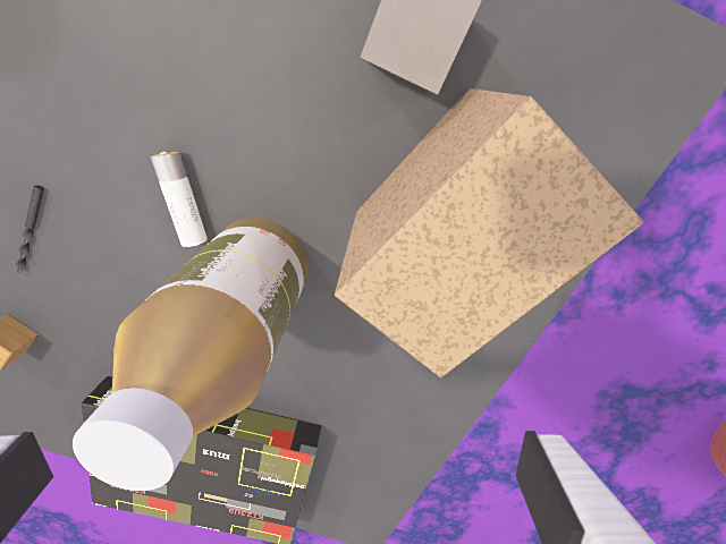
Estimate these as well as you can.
- gripper has to go left to reach the block at (419, 39)? (yes/no)
- no
- From the wrist camera's point of view, how high or low is the battery at (179, 197) relative to the gripper's aim in cm? A rough figure will do. Tell me briefly.
- 2 cm up in the tool frame.
- Are my fingertips within 14 cm of the box at (478, 229)? (yes/no)
- yes
- How far to the side of the end effector does the drill bit at (30, 224) lie in cm? A rough figure will do. Tell me briefly.
- 18 cm to the left or so.
